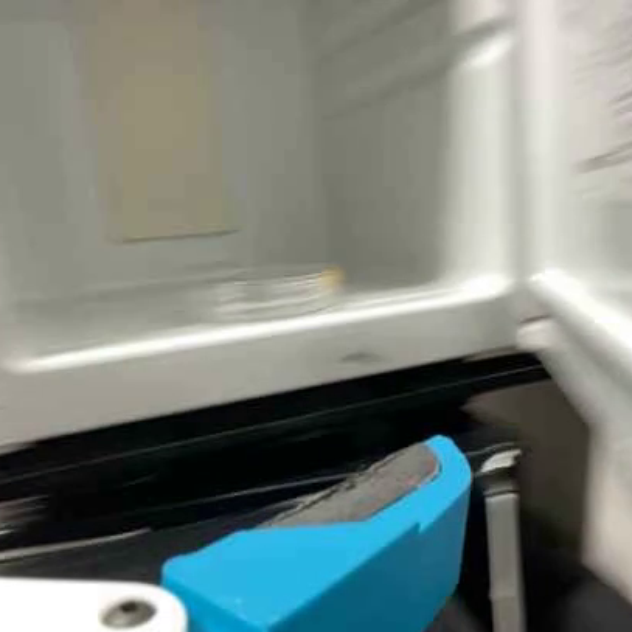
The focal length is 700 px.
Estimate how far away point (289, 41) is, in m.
0.578
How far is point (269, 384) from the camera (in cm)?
34.4
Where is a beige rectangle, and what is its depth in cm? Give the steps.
Pixel: (140, 47)
Edges: (93, 125), (210, 106)
Apparent size = √((210 − 93)² + (125 − 106)²) = 119 px
True size ≈ 9.2 cm
Depth = focal length × true size ÷ apparent size = 700 × 9.2 ÷ 119 = 54.1 cm
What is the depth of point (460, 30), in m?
0.398
